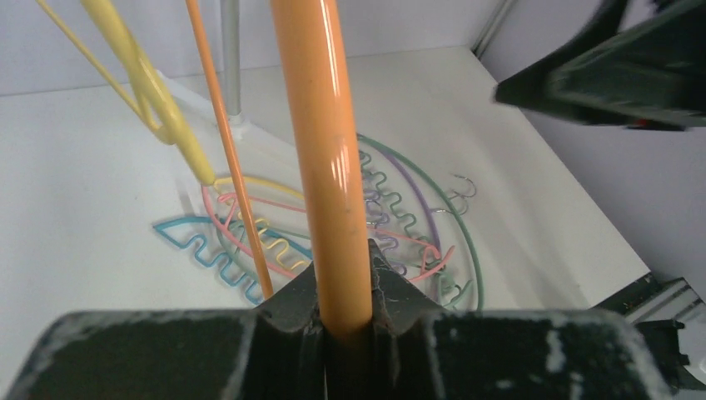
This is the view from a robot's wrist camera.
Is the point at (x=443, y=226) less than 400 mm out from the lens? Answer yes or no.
No.
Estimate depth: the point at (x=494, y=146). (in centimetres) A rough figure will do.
80 cm.
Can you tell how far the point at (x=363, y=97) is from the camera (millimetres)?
782 mm.
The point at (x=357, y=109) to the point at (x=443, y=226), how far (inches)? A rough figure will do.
12 in.
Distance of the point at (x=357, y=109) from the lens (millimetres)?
759 mm.
